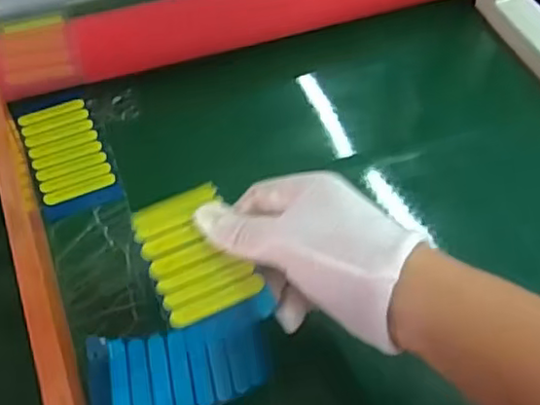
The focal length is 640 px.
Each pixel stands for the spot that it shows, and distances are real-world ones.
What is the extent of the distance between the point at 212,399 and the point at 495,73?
0.459 meters

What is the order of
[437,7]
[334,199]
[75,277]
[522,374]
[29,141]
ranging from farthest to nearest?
[437,7] > [29,141] > [75,277] > [334,199] > [522,374]

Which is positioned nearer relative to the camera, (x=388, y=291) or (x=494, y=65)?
(x=388, y=291)

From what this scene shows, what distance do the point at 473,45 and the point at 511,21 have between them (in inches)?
2.75

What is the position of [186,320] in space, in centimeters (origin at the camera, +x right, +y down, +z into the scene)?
(-4.3, 6.1, 32.5)

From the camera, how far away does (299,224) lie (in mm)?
316

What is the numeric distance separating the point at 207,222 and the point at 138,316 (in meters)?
0.089

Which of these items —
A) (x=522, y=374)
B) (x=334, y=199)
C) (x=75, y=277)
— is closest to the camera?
(x=522, y=374)

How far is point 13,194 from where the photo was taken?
373 millimetres

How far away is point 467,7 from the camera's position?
23.96 inches

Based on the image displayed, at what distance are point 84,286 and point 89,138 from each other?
132 millimetres

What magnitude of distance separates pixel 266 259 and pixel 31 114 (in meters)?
0.273

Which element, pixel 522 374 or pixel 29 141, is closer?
pixel 522 374

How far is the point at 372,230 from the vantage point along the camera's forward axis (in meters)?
0.306

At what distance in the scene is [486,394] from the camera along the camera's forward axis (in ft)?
0.977

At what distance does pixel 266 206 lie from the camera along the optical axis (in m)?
0.351

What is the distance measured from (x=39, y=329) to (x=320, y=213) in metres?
0.154

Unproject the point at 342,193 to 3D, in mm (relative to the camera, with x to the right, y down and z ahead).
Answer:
(38, -5, 335)

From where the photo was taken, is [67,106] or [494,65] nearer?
[67,106]

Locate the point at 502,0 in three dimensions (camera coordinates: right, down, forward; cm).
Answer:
(20.7, -17.9, 57.3)

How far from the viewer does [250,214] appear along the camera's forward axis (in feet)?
1.166

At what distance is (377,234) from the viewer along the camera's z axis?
11.98 inches

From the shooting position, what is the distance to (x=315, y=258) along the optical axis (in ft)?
0.993
